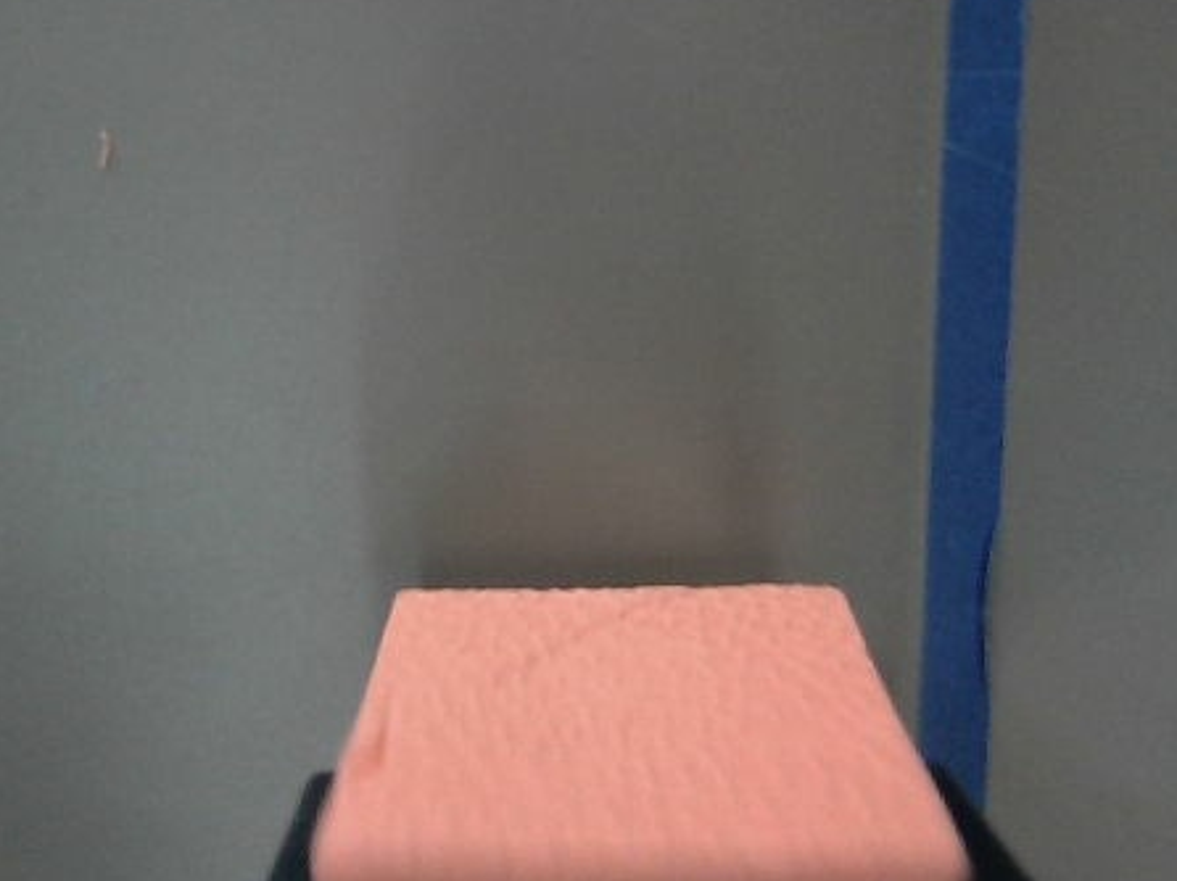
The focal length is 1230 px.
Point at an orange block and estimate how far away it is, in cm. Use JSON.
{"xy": [618, 803], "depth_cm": 12.0}
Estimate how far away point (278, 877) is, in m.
0.124
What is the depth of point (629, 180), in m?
0.161
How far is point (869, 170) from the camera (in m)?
0.161
